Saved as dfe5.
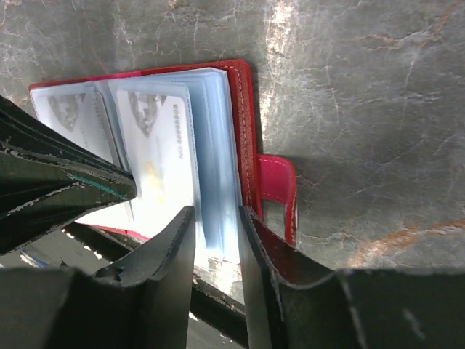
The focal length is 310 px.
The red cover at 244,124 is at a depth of 14 cm.
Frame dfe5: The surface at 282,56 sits 12 cm from the camera.
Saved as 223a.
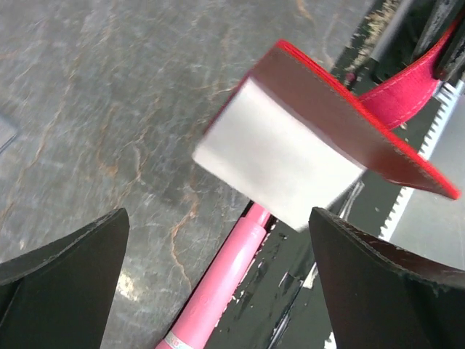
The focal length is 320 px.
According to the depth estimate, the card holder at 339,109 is 13 cm from the camera.
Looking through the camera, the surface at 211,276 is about 31 cm away.
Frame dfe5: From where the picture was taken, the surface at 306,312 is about 4 cm away.
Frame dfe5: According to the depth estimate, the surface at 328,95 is 12 cm from the camera.
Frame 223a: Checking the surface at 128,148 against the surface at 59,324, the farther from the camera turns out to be the surface at 128,148.
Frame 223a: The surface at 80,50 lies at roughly 32 cm from the camera.
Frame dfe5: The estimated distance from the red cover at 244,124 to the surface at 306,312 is 10 cm.
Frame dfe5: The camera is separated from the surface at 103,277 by 7 cm.
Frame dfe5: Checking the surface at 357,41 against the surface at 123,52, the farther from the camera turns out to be the surface at 123,52.
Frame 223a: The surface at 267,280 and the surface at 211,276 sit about 6 cm from each other.
